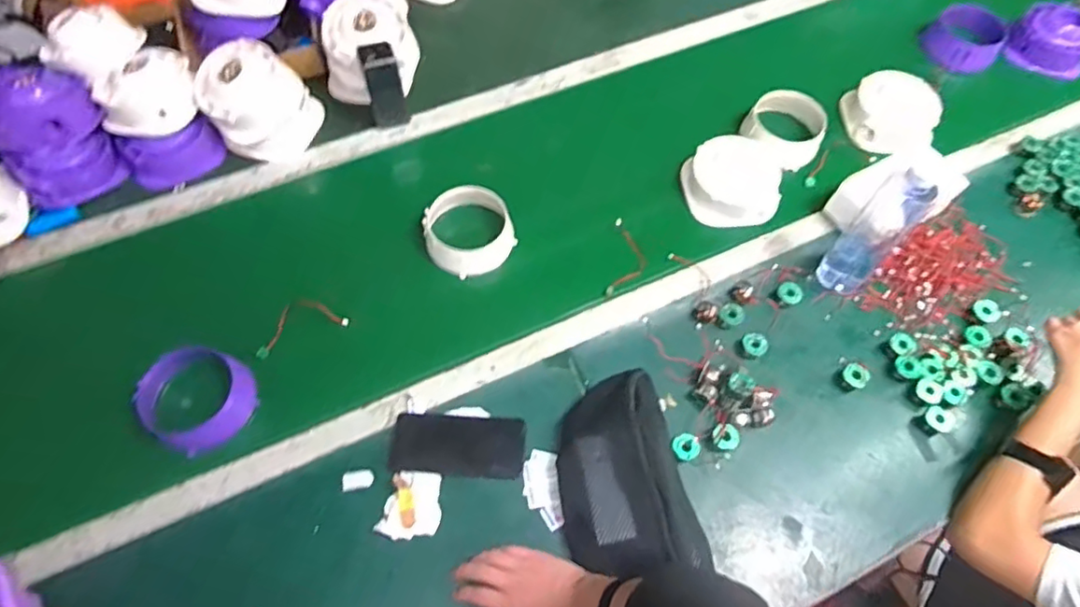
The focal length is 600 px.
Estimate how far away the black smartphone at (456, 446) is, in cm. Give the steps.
Edges: (390, 441), (525, 449)
Physical size across the line of sight ≈ 16.8 cm
Size in pixels = √((525 - 390)² + (449 - 441)²) = 135 px
Depth = focal length × physical size / size in pixels = 600 × 16.8 / 135 = 74.7 cm
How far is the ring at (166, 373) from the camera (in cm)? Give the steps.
Edges: (231, 355), (161, 443)
Physical size across the line of sight ≈ 13.7 cm
Size in pixels = √((231 - 161)² + (443 - 355)²) = 112 px
Depth = focal length × physical size / size in pixels = 600 × 13.7 / 112 = 73.4 cm
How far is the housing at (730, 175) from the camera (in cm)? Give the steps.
Edges: (679, 180), (781, 180)
Physical size across the line of sight ≈ 15.5 cm
Size in pixels = 781 - 679 = 102 px
Depth = focal length × physical size / size in pixels = 600 × 15.5 / 102 = 91.2 cm
